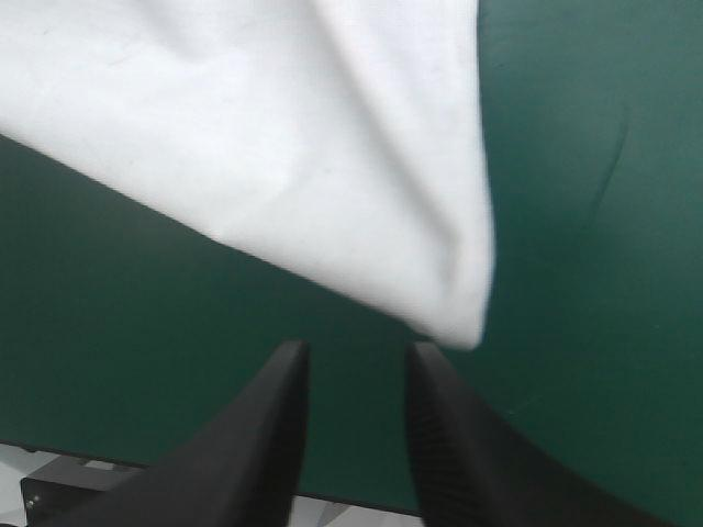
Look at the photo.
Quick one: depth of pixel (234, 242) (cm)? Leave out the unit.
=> 20
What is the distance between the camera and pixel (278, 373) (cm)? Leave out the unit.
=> 10
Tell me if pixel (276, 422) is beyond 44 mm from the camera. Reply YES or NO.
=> YES
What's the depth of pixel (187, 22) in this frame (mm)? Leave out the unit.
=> 177
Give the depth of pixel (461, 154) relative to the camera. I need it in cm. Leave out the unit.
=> 17
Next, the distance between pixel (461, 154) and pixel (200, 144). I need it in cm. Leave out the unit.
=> 9
